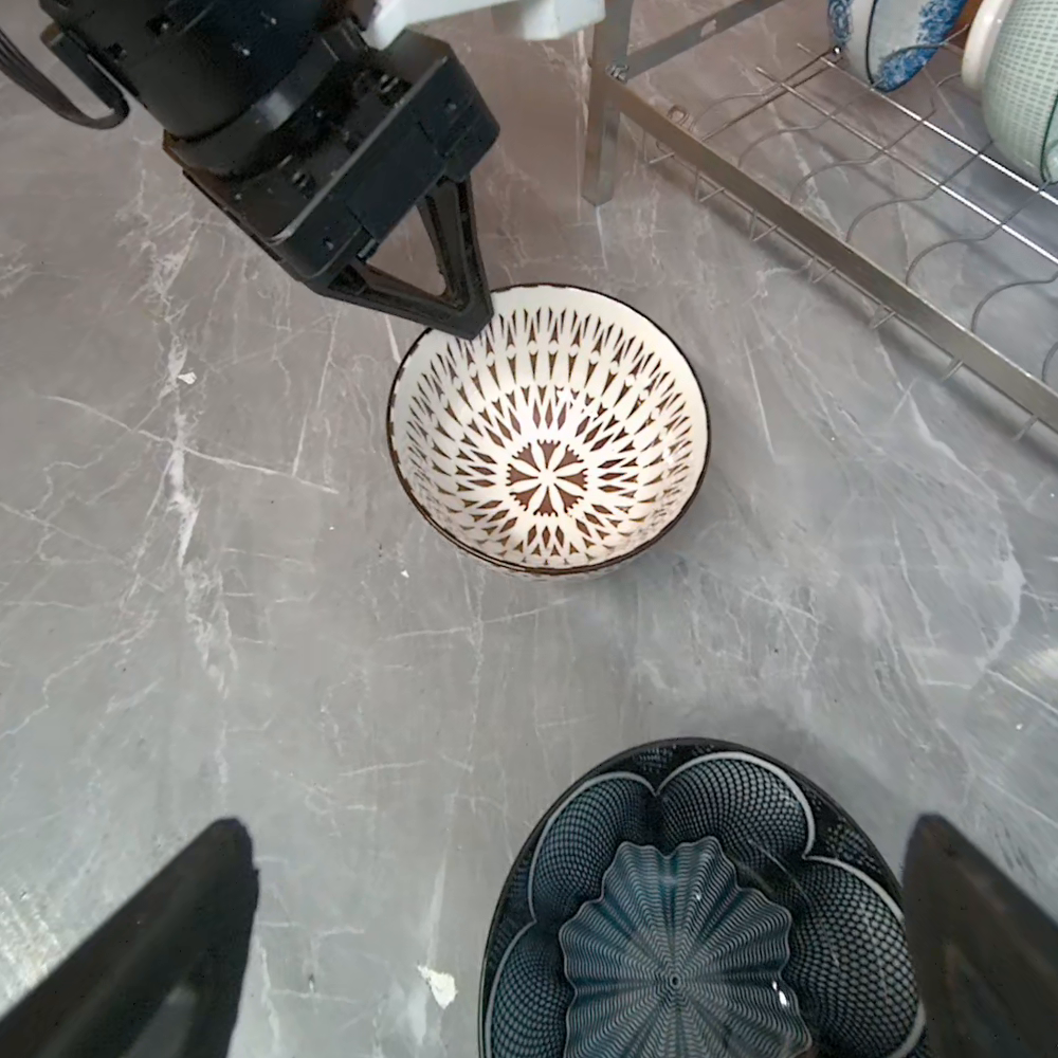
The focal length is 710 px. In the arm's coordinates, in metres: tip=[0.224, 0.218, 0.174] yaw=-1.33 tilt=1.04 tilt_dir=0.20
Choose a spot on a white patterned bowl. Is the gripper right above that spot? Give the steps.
White patterned bowl: at (548, 419)
Spot straight below the gripper: (553, 902)
Error right in the picture ≈ -0.006 m
Error up in the picture ≈ 0.167 m
Picture right, in the arm's axes = (cos(yaw), sin(yaw)) = (cos(-1.33), sin(-1.33)) = (0.238, -0.971)
Picture up, in the arm's axes = (-sin(yaw), cos(yaw)) = (0.971, 0.238)
Move = error right × picture right + error up × picture up = -0.006 × (0.238, -0.971) + 0.167 × (0.971, 0.238) = (0.161, 0.046) m
Goal = tip + move = (0.224, 0.218) + (0.161, 0.046) = (0.385, 0.264) m
Length of the move = √(0.161² + 0.046²) = 0.167 m
Lined up (within 0.02 m)? 0.167 ≥ 0.02, so no
